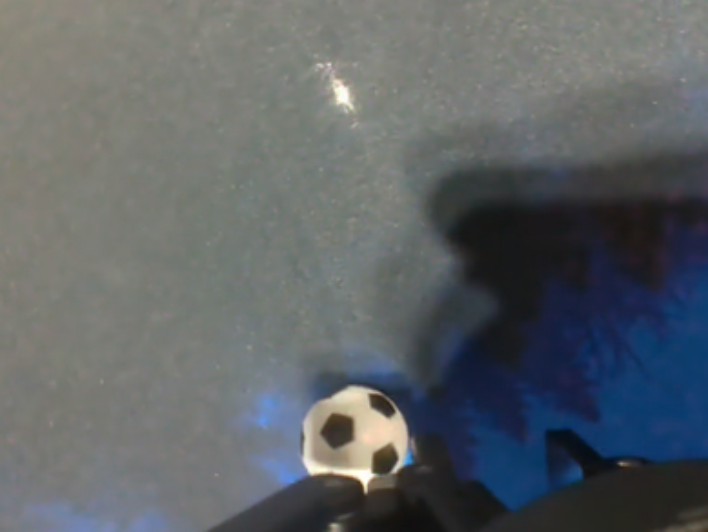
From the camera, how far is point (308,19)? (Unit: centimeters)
About 26.7 cm.
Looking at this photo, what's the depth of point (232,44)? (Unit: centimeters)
Depth: 26.9 cm.
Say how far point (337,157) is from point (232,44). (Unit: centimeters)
Just about 5.0 cm.
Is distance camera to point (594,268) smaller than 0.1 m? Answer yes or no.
No
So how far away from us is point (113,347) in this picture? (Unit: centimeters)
Its depth is about 28.6 cm.
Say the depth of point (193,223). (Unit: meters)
Looks like 0.278 m.
